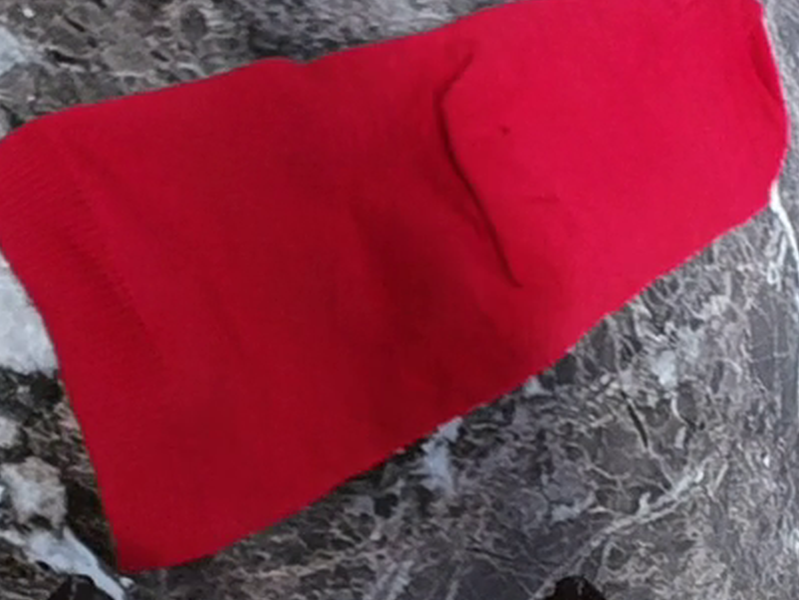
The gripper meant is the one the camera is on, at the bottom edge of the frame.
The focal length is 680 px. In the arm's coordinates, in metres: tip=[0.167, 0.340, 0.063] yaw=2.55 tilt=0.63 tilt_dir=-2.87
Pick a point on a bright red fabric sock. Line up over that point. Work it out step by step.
Bright red fabric sock: pixel (285, 264)
Where the gripper would land: (230, 490)
Offset right in the picture ≈ 0.013 m
Offset up in the picture ≈ 0.039 m
Picture right, in the arm's axes = (cos(yaw), sin(yaw)) = (cos(2.55), sin(2.55)) = (-0.830, 0.558)
Picture up, in the arm's axes = (-sin(yaw), cos(yaw)) = (-0.558, -0.830)
Move = offset right * picture right + offset up * picture up = 0.013 * (-0.830, 0.558) + 0.039 * (-0.558, -0.830) = (-0.033, -0.025) m
New position = tip + move = (0.167, 0.340) + (-0.033, -0.025) = (0.134, 0.315) m
Length of the move = sqrt((-0.033)^2 + (-0.025)^2) = 0.041 m
Lined up before the move (within 0.02 m)? 0.041 >= 0.02, so no
